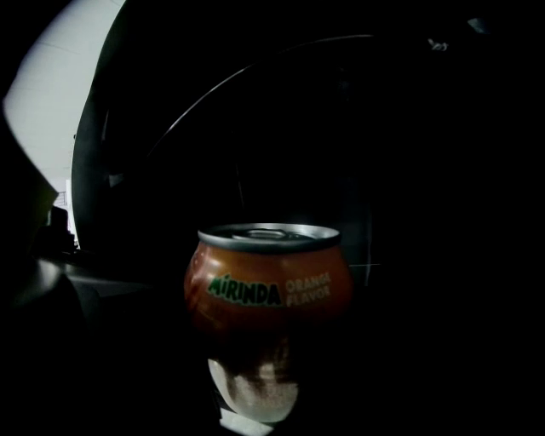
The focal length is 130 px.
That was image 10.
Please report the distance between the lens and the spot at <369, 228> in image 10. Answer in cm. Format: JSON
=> {"estimate_cm": 20.4}
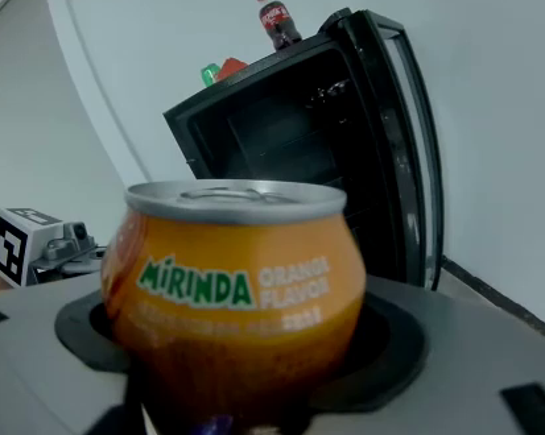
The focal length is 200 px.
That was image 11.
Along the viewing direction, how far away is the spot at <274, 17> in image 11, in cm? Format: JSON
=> {"estimate_cm": 27.2}
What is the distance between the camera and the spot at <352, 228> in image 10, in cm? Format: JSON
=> {"estimate_cm": 22.0}
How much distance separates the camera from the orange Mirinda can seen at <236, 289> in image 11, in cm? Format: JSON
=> {"estimate_cm": 6.1}
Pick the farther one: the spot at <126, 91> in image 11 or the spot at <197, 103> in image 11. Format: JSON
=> {"estimate": "spot at <126, 91> in image 11"}
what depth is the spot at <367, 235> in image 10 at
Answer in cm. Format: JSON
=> {"estimate_cm": 20.8}
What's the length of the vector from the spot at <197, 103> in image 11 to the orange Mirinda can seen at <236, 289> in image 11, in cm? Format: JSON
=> {"estimate_cm": 35.7}
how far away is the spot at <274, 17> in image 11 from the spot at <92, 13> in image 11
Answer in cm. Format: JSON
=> {"estimate_cm": 81.5}
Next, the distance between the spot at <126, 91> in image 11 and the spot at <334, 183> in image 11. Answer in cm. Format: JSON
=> {"estimate_cm": 83.8}
